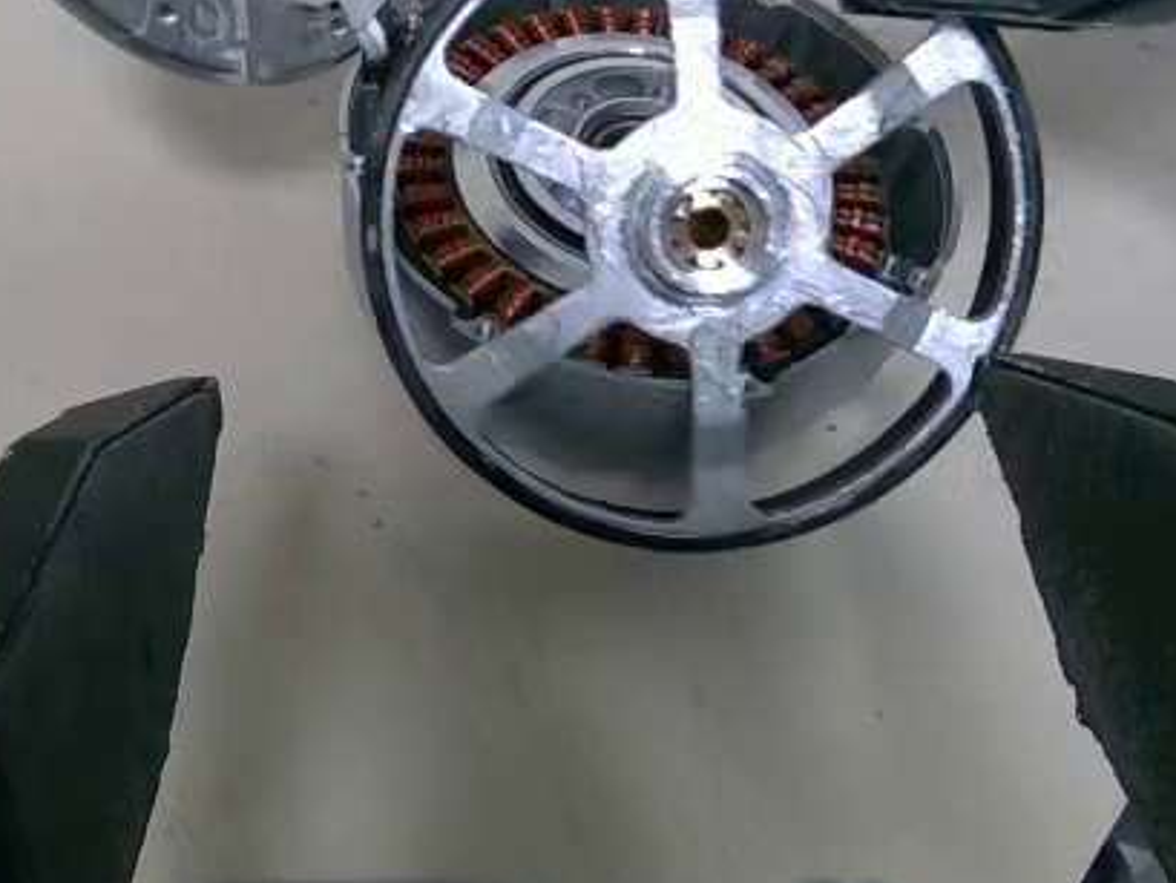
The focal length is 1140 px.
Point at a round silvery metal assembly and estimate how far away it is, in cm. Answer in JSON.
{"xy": [657, 211], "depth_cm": 12.6}
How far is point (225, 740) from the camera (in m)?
0.13
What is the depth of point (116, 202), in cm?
16.9
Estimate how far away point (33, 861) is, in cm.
6.3
